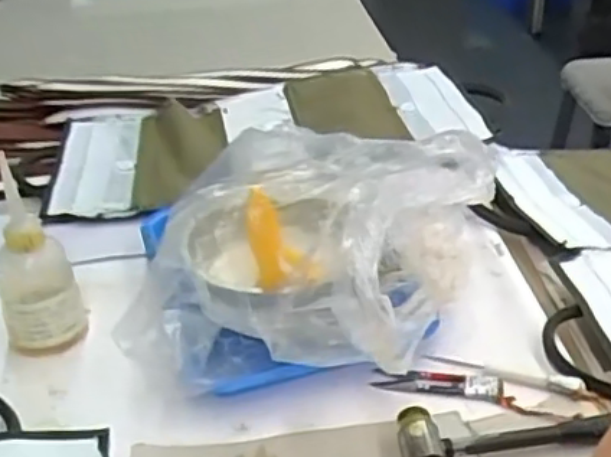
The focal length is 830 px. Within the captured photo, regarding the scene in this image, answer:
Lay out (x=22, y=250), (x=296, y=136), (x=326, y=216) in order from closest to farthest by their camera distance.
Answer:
(x=326, y=216) < (x=22, y=250) < (x=296, y=136)

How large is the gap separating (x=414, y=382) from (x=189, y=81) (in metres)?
0.669

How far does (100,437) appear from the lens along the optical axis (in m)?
0.635

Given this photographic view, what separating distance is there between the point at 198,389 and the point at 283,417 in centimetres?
7.0

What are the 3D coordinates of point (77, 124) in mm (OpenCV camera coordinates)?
(-299, -136, 1099)

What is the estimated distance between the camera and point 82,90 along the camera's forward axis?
1220 mm

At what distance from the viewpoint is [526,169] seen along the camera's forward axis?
3.112ft

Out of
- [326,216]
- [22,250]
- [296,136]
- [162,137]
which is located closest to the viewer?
[326,216]

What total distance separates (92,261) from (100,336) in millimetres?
129

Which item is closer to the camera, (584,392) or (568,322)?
(584,392)

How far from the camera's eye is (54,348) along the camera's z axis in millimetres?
730

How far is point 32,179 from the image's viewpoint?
1007 millimetres

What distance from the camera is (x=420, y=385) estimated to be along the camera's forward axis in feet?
2.172

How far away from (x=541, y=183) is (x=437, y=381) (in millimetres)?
349

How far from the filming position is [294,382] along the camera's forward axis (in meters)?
0.662

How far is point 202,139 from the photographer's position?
106.1cm

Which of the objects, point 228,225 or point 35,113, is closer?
point 228,225

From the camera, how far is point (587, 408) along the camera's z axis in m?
0.615

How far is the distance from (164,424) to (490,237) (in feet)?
1.242

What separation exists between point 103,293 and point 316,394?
0.832 feet

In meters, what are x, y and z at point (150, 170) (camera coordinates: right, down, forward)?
(-0.184, -0.068, 0.993)

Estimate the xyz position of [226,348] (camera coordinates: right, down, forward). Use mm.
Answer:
(-64, 98, 679)

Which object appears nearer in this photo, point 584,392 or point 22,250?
point 584,392
